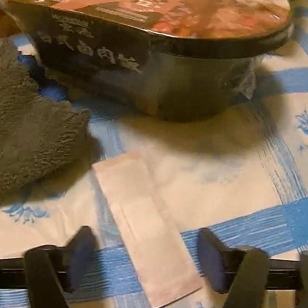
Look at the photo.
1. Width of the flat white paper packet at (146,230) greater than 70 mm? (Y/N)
N
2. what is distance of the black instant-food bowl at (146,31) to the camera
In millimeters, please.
Somewhere near 130 mm.
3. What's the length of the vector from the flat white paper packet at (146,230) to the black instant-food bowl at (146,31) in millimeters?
It's about 103 mm.
